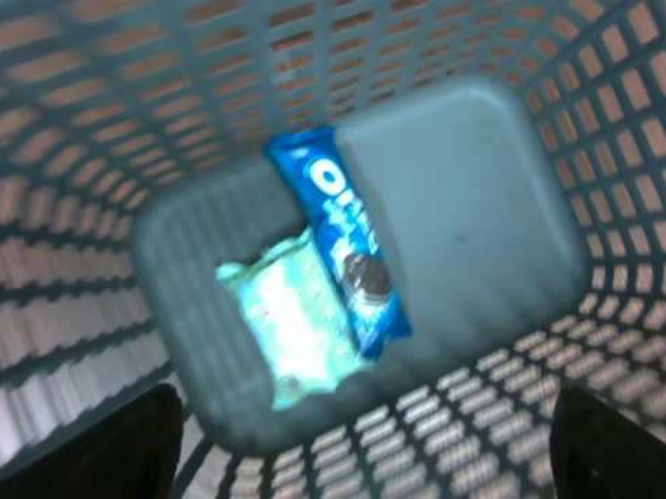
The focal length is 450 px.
<question>which is nearer, the spot at pixel x=22, y=111 or the spot at pixel x=14, y=293
[A] the spot at pixel x=14, y=293
[B] the spot at pixel x=22, y=111</question>
<answer>B</answer>
<question>Checking: how far is the spot at pixel x=14, y=293 from the spot at pixel x=22, y=111?
[A] 17.9 centimetres
[B] 9.4 centimetres
[C] 4.9 centimetres</question>
<answer>B</answer>
<question>Give me the difference in range between the spot at pixel x=518, y=172 and the spot at pixel x=335, y=359, the first being farther.
[A] 10.9 centimetres
[B] 5.3 centimetres
[C] 22.4 centimetres</question>
<answer>B</answer>
<question>Report the depth value at the spot at pixel x=577, y=27.
[A] 30.1 centimetres
[B] 18.3 centimetres
[C] 11.1 centimetres</question>
<answer>A</answer>
<question>depth of the spot at pixel x=630, y=64
[A] 28.0 centimetres
[B] 49.7 centimetres
[C] 15.8 centimetres</question>
<answer>A</answer>
<question>Range to the spot at pixel x=590, y=374?
[A] 13.2 centimetres
[B] 28.8 centimetres</question>
<answer>B</answer>
